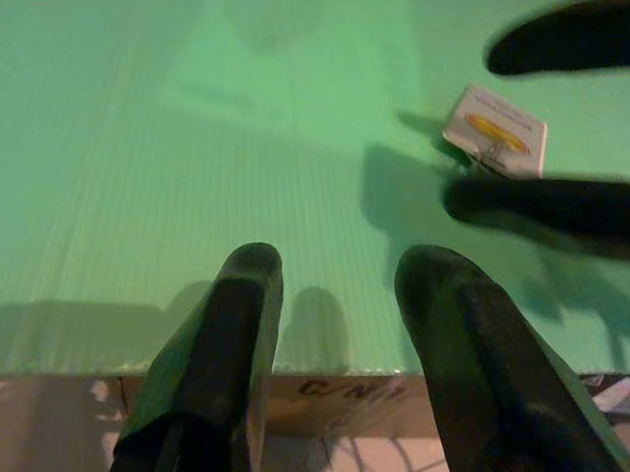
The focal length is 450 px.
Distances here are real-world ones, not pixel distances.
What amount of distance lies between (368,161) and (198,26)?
0.106 m

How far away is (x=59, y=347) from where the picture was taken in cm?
11.3

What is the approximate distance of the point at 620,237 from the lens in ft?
0.433

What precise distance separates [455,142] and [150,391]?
17.8 centimetres

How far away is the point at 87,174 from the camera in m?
0.146

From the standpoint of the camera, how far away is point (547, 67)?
174 millimetres

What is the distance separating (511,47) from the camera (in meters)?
0.176

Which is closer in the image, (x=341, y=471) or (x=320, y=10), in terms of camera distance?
(x=320, y=10)

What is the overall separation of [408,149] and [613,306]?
0.340ft

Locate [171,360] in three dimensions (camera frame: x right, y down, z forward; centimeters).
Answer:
(-2.1, 1.8, 6.5)

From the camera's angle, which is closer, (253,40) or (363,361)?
(363,361)

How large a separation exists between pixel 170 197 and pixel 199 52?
0.277ft

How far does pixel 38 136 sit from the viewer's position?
148mm

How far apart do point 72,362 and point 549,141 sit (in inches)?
9.18

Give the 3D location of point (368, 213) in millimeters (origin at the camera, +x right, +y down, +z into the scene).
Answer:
(20, -9, 171)

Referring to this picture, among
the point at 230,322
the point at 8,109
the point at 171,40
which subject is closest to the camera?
the point at 230,322

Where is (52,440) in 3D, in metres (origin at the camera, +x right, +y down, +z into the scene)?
(-0.325, 0.254, 0.551)

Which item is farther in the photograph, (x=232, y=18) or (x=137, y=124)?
(x=232, y=18)

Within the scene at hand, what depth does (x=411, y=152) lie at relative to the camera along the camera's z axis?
0.646 ft

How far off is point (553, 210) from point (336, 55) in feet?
0.446

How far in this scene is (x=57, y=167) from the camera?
14.4cm

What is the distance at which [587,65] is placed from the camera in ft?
0.542

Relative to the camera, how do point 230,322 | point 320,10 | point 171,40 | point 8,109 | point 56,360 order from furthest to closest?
point 320,10 > point 171,40 > point 8,109 > point 56,360 > point 230,322
